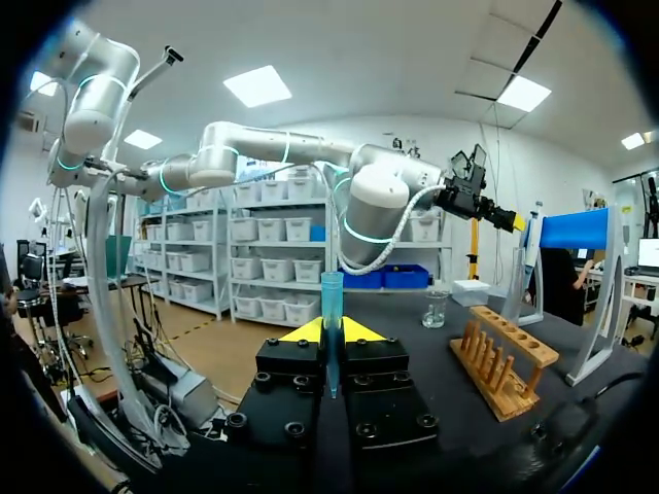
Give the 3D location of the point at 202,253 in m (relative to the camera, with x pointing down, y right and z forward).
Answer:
(0.183, -1.823, 2.621)

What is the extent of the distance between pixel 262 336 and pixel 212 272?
1224 millimetres

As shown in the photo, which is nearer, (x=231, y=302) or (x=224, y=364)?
(x=224, y=364)

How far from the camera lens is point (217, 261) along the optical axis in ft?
8.229

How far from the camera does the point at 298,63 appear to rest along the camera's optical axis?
1559 millimetres

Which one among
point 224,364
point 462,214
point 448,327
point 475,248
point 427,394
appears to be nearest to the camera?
point 427,394

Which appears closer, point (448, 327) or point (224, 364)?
point (448, 327)

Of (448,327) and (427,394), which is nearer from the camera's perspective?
(427,394)

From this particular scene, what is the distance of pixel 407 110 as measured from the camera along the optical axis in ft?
7.614

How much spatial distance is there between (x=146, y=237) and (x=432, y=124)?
4820 millimetres

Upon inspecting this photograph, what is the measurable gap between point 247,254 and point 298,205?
1.100 meters

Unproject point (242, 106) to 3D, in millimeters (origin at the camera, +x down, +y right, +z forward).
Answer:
(-1713, -1167, 2218)

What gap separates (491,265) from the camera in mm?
2156

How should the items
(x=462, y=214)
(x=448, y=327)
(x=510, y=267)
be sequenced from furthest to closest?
1. (x=510, y=267)
2. (x=448, y=327)
3. (x=462, y=214)

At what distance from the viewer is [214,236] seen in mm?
2241

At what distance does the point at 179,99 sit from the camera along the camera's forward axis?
1738 millimetres

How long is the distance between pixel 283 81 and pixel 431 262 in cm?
264.0

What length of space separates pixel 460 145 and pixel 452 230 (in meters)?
1.294

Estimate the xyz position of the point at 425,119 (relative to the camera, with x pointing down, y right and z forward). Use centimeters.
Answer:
(-158.8, 121.0, 236.0)

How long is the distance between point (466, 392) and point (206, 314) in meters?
2.927

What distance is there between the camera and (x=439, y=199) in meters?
0.375

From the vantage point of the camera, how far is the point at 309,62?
1557 mm

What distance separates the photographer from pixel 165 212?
2.509 m
